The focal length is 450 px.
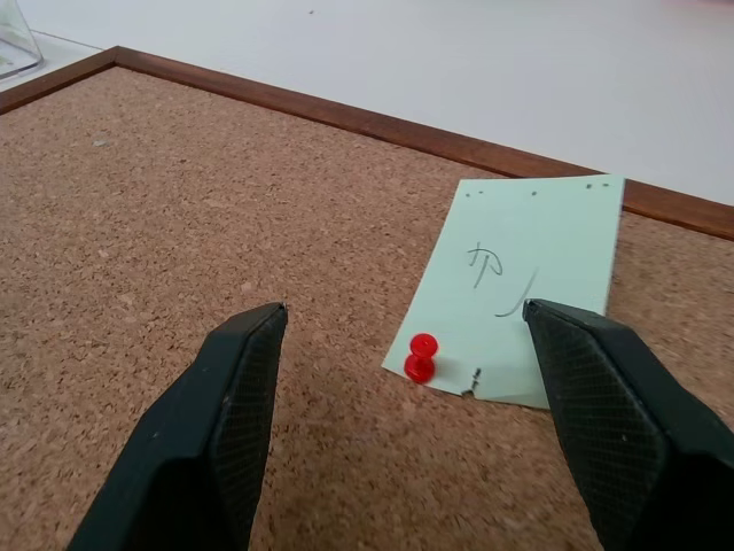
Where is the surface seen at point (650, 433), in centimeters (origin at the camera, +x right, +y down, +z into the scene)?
(3.9, 2.1, 6.1)

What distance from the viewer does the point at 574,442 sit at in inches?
3.35

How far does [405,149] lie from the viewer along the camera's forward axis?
192 mm

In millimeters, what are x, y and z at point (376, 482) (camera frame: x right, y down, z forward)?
(3, 45, 98)

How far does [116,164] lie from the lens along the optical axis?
18.4cm

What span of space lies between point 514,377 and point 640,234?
79 millimetres

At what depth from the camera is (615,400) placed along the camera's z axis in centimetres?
6.9

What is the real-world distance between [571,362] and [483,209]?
0.278ft

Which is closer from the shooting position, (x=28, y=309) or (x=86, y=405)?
(x=86, y=405)

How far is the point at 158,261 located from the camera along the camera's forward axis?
0.474ft

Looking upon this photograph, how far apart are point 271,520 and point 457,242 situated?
3.86 inches

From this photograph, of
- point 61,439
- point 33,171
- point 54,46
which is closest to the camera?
point 61,439

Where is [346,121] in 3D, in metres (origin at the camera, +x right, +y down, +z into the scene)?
(-0.007, -0.071, 0.206)

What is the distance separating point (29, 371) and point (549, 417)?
0.437ft

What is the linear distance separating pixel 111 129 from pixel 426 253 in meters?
0.160

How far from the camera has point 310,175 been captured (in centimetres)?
17.8

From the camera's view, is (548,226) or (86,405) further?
(548,226)

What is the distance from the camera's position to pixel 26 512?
0.307 ft

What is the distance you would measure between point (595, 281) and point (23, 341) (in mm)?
165

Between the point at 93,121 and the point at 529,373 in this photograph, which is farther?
the point at 93,121

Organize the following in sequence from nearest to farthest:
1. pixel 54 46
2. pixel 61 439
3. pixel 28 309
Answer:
pixel 61 439
pixel 28 309
pixel 54 46

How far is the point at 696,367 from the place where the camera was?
118mm

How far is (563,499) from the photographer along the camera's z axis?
3.75 inches
